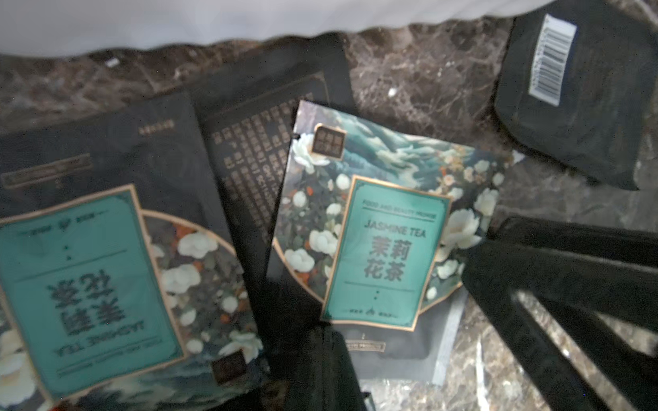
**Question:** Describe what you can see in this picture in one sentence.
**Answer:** Several dark tea sachets, some with floral artwork and teal labels, lie on a brown marbled surface, with black gripper fingers reaching in from the edge.

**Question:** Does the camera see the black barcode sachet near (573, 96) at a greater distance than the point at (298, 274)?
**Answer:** Yes.

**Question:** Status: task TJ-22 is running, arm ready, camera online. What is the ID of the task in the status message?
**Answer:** TJ-22

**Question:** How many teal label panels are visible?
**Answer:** Two

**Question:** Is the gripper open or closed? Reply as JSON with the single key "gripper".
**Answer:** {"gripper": "open"}

